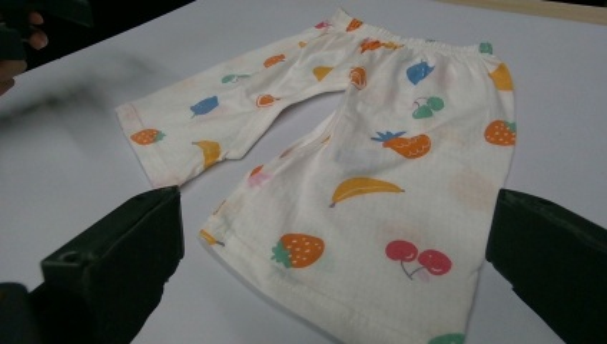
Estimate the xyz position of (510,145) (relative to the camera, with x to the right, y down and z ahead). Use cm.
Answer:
(14.0, -1.9, 20.7)

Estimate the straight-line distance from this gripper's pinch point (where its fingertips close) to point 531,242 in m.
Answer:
0.06

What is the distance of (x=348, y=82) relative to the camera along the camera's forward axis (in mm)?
270

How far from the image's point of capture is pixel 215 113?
289 mm

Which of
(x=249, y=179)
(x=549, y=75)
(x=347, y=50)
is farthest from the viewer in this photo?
(x=347, y=50)

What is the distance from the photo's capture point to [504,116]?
0.23 meters

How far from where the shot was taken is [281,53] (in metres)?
0.35

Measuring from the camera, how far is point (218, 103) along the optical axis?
11.78 inches

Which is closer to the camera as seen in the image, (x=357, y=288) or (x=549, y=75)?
(x=357, y=288)

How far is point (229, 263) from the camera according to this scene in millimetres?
181

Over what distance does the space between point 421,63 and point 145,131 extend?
10.29 inches

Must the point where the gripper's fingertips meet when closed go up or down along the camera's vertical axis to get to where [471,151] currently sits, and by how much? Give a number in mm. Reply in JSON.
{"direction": "up", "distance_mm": 23}

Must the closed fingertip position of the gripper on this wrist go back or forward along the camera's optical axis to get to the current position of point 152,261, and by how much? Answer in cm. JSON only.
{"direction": "back", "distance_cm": 4.1}

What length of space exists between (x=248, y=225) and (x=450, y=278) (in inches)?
4.64

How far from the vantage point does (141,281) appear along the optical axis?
0.221 ft

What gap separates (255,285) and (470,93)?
0.722 feet

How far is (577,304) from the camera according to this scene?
0.07 metres

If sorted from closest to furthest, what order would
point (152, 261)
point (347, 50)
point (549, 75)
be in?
point (152, 261)
point (549, 75)
point (347, 50)

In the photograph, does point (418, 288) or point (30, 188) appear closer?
point (418, 288)

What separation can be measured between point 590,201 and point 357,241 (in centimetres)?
13.1

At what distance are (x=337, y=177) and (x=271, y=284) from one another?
81 mm

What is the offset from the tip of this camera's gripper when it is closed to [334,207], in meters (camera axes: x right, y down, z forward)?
(0.011, 0.013, 0.085)

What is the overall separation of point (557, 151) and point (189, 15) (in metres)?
0.52

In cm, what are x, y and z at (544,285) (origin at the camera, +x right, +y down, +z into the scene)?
(5.7, 2.7, 7.2)

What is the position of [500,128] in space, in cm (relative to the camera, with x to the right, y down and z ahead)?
(14.1, -3.2, 21.9)

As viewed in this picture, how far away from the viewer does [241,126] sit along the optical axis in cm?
26.6

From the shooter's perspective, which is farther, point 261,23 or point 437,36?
point 261,23
